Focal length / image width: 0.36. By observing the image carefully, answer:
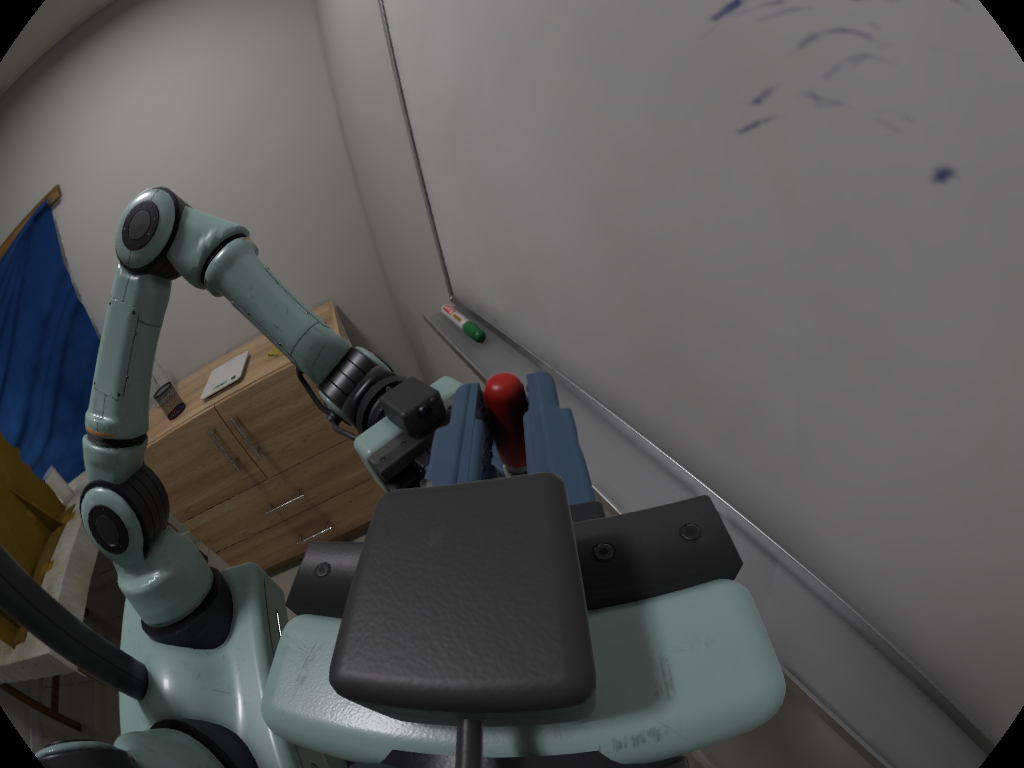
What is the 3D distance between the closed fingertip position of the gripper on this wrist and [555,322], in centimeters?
18.9

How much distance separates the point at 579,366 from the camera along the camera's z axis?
326mm

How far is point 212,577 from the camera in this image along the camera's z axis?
1.025 ft

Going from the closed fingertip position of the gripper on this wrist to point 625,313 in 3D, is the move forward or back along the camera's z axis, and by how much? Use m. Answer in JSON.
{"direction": "forward", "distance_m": 0.079}

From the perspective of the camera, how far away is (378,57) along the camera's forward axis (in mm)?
428

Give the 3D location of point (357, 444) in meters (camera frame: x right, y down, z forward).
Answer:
(-0.109, 0.043, 0.240)

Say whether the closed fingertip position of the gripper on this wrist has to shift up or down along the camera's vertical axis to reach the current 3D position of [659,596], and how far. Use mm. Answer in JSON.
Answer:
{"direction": "down", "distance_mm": 29}

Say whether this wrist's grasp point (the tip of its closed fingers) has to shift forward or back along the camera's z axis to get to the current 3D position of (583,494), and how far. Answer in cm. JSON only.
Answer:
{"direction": "back", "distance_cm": 7.0}

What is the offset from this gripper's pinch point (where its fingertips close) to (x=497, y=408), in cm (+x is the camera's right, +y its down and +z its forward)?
(-0.4, 0.0, -1.6)

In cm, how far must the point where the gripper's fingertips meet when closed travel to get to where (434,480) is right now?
6.2

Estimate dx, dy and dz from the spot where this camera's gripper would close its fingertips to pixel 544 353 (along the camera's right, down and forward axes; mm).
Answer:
(35, -41, 222)

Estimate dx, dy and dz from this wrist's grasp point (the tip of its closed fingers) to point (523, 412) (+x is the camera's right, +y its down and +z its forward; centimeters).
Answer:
(0.6, 0.2, -1.1)

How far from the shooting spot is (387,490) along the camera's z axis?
0.795 ft

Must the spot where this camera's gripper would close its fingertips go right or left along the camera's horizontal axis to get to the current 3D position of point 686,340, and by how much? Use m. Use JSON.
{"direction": "right", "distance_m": 0.104}

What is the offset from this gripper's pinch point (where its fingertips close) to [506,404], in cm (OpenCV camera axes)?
(-0.1, -0.1, -1.8)

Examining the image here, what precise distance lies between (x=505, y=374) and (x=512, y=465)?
4.4cm

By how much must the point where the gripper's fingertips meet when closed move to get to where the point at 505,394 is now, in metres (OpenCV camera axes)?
(-0.001, -0.005, -0.019)

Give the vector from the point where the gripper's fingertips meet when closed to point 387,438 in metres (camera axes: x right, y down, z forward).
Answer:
(-0.084, 0.028, 0.081)

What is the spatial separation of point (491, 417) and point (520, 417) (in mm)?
12

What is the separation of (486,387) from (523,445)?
0.031 metres
